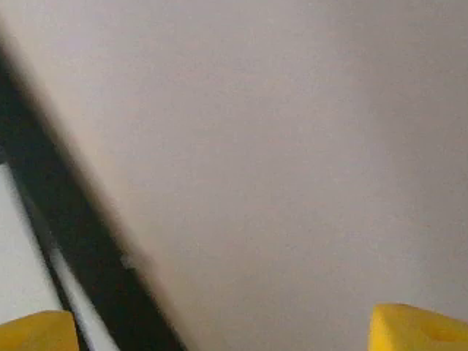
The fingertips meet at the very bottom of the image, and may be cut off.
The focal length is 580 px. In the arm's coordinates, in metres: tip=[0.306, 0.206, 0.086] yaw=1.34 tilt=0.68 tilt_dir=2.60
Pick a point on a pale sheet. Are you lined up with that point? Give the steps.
Pale sheet: at (356, 32)
Going straight down, the gripper lands at: (156, 293)
Offset right in the picture ≈ 0.065 m
Offset up in the picture ≈ 0.080 m
Picture right, in the arm's axes = (cos(yaw), sin(yaw)) = (cos(1.34), sin(1.34)) = (0.229, 0.973)
Picture up, in the arm's axes = (-sin(yaw), cos(yaw)) = (-0.973, 0.229)
Move = offset right × picture right + offset up × picture up = 0.065 × (0.229, 0.973) + 0.080 × (-0.973, 0.229) = (-0.063, 0.082) m
Goal = tip + move = (0.306, 0.206) + (-0.063, 0.082) = (0.243, 0.288) m
Distance to move = √((-0.063)² + 0.082²) = 0.103 m
Lined up (within 0.02 m)? 0.103 ≥ 0.02, so no
